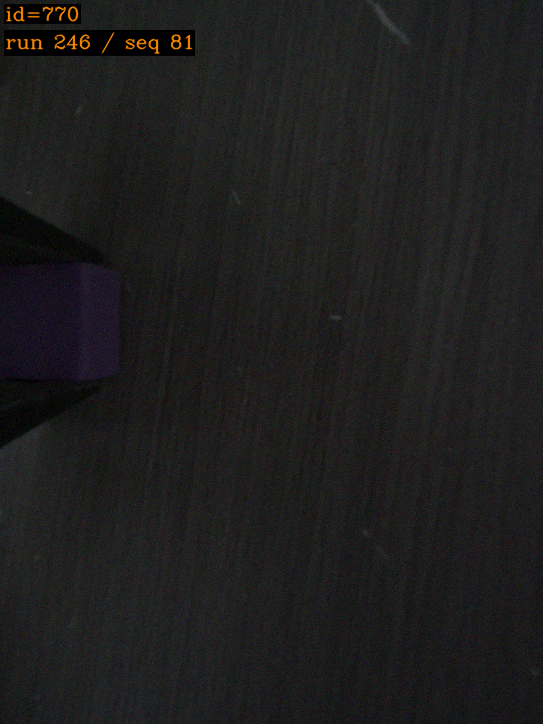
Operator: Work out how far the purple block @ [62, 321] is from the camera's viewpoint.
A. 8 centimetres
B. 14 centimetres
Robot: A
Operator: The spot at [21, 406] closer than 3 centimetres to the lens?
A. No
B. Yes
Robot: A
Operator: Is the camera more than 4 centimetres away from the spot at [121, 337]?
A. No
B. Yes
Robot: B
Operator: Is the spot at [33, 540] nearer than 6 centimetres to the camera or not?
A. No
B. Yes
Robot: A
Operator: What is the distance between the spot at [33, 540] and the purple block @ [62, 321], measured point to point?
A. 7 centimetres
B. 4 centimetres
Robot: A
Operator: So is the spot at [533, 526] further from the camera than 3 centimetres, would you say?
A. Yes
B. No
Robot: A
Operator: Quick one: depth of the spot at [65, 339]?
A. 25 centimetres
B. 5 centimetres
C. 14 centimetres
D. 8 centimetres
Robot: D
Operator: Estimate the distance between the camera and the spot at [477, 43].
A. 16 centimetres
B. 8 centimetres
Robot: B
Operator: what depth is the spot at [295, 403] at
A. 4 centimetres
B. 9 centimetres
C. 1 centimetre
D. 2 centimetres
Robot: B
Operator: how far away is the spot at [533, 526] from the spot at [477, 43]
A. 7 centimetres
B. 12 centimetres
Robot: B
